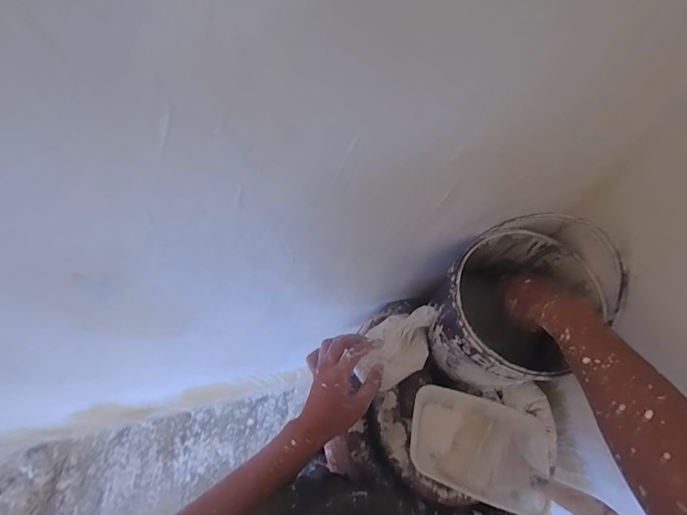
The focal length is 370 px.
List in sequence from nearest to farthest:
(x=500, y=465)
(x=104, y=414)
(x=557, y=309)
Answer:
(x=557, y=309)
(x=500, y=465)
(x=104, y=414)

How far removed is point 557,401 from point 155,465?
131.5cm

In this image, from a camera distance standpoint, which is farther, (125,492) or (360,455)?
(125,492)

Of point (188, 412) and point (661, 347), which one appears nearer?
point (661, 347)

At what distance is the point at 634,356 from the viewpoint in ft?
1.127

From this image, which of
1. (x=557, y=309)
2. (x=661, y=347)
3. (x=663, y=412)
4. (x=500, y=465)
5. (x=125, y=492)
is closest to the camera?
(x=663, y=412)

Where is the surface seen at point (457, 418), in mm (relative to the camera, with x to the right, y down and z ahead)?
(167, 236, 545)

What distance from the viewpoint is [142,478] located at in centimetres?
128.1

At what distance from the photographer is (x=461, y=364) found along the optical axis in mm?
510

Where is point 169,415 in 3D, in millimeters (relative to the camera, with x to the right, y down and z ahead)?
(-630, 575, 1353)

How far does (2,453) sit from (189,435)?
0.613 m

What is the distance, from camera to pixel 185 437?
1.330 m

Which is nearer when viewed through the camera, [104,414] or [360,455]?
[360,455]

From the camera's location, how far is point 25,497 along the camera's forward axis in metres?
1.245

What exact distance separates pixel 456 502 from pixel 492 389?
169mm

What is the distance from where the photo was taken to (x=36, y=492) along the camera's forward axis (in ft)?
4.064

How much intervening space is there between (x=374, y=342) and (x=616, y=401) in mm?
263

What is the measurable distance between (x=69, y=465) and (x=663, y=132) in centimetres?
187.5

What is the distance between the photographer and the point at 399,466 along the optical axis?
20.27 inches

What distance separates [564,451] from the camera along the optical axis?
59.3 cm

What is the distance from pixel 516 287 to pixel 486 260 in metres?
0.099

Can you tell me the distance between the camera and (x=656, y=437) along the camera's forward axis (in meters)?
0.283

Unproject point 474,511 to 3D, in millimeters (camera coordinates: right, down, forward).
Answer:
(178, 345, 507)
